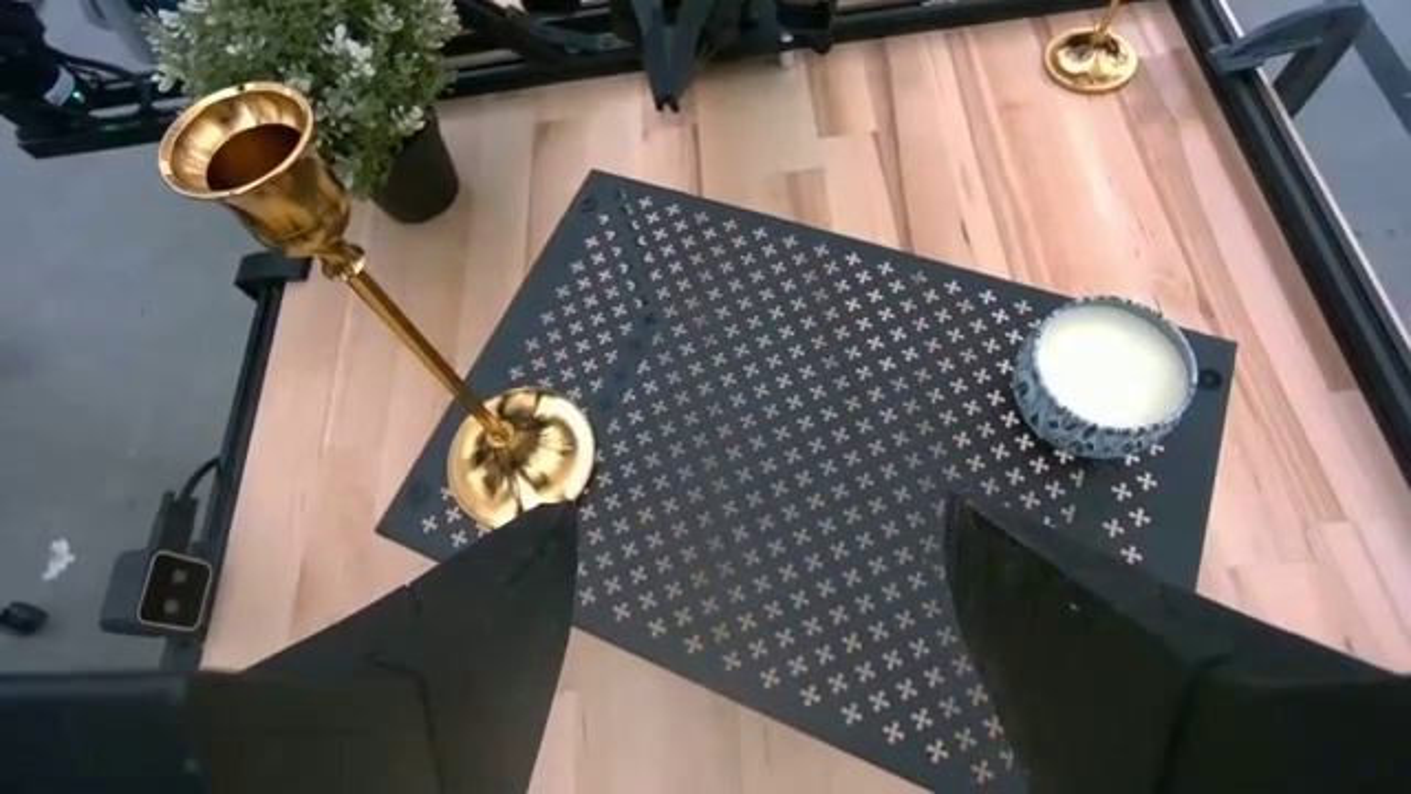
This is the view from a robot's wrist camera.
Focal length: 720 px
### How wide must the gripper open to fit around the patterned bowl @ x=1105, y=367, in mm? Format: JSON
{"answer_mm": 59}

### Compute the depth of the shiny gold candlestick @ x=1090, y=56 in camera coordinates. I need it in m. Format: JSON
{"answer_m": 0.546}

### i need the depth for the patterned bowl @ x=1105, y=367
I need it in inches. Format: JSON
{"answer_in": 10.7}

